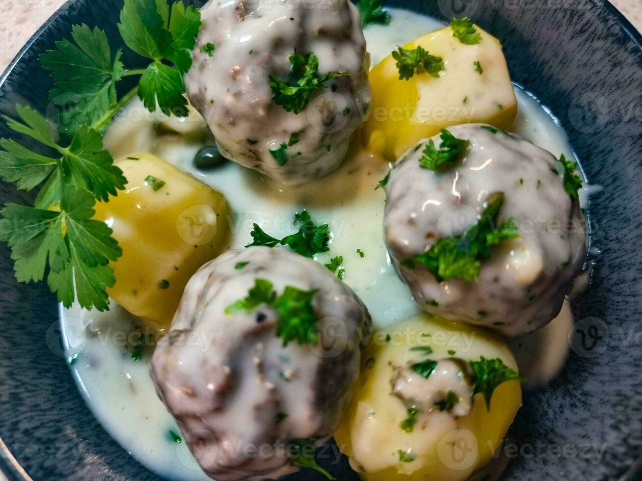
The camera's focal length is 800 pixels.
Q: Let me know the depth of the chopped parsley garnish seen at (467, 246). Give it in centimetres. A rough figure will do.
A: approx. 18 cm
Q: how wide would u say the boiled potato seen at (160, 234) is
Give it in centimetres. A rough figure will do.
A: approx. 3 cm
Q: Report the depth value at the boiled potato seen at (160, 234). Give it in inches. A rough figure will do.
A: approx. 8 in
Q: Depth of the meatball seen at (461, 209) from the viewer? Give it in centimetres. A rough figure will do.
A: approx. 18 cm
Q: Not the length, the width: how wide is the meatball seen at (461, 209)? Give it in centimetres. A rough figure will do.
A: approx. 5 cm
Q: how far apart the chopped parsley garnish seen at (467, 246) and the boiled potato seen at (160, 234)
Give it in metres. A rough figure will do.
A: approx. 0.08 m
